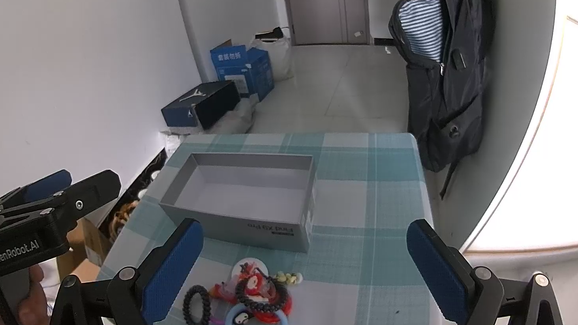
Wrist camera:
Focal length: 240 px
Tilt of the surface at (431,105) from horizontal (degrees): 78
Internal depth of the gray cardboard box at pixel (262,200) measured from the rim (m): 0.057
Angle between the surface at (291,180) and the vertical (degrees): 2
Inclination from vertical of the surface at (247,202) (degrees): 89
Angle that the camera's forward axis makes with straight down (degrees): 48
